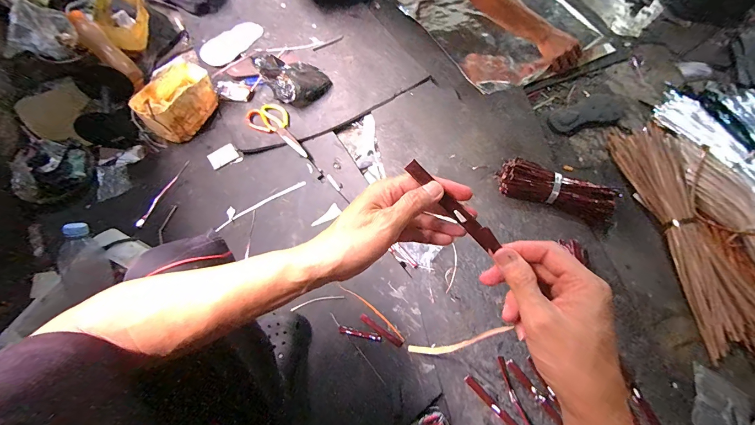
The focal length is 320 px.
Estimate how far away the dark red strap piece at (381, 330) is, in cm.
68.5
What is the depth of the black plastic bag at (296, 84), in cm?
95.0
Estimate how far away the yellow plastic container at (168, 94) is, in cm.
85.5
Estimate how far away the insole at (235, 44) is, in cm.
105.8
